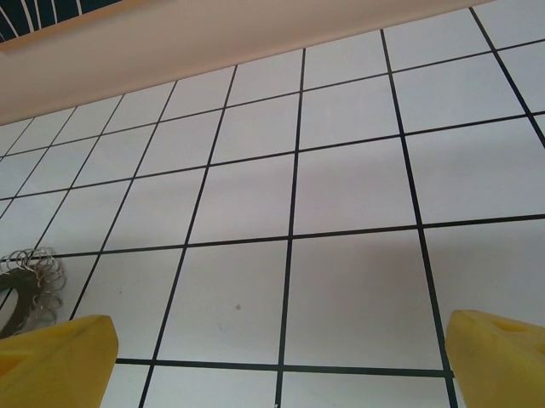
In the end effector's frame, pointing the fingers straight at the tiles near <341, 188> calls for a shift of 5.7 centimetres to the right and 4.3 centimetres down.
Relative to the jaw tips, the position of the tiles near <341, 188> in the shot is higher.
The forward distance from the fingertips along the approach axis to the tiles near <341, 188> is 20.2 centimetres.
